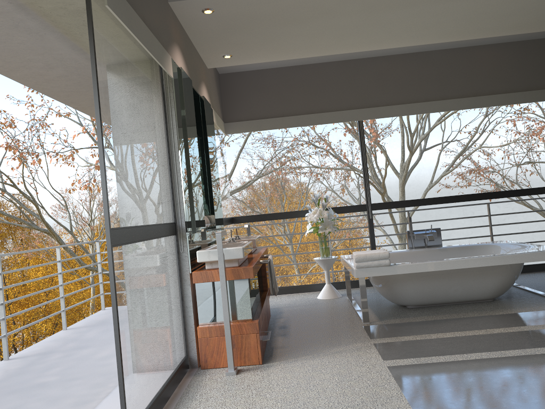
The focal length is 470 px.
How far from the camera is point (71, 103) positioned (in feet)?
14.8

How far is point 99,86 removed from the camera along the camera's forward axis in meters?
5.48

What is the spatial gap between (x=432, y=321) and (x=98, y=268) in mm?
4388

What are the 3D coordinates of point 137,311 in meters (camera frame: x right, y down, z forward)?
(-1.28, 1.06, 4.47)

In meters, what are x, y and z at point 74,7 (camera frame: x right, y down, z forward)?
(-1.09, -1.06, 2.61)

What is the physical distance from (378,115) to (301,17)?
2.35 m

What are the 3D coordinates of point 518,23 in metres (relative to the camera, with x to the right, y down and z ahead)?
(2.54, -1.82, 4.88)

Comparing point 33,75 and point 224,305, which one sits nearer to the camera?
point 224,305

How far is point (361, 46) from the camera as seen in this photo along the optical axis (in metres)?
5.11

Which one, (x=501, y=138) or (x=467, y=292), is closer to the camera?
(x=467, y=292)

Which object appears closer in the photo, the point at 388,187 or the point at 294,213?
the point at 294,213

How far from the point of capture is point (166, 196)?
4940 mm

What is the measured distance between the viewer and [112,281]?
2.23 metres

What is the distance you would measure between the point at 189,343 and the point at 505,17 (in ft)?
14.0

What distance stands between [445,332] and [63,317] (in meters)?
4.05

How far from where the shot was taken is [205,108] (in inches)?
187

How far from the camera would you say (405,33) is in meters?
4.84

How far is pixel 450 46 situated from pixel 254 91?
2.60 metres

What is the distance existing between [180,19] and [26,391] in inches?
122

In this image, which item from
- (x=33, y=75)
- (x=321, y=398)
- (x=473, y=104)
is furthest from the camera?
(x=473, y=104)

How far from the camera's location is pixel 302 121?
6.22m

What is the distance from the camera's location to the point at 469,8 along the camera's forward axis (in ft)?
14.3

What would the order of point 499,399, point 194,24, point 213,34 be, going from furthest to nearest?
point 213,34
point 194,24
point 499,399
